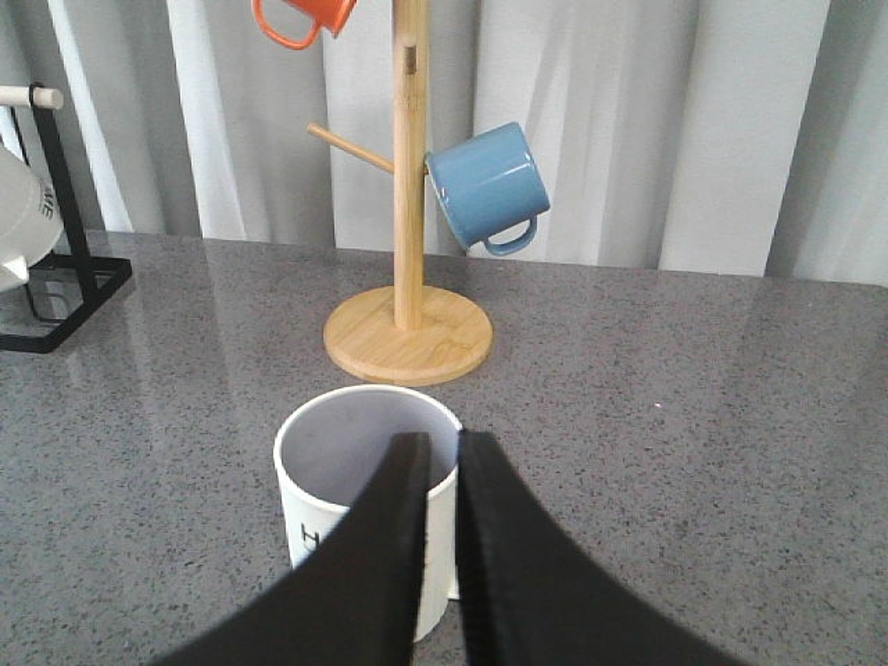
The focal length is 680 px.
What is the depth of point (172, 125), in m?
0.669
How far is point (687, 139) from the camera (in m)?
0.593
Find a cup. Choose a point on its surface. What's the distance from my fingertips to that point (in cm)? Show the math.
Where the fingertips would meet: at (457, 504), depth: about 11.7 cm
Cup: at (486, 179), depth: about 45.2 cm
Forward = object depth - fingertip depth = 45.2 - 11.7 = 33.5 cm
Right of the fingertips: about 2.8 cm
Down from the fingertips: about -12.3 cm
Straight-line distance = sqrt(forward^2 + right^2 + down^2) = sqrt(33.5^2 + 2.8^2 + (-12.3)^2) = 35.8 cm
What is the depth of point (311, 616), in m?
0.070
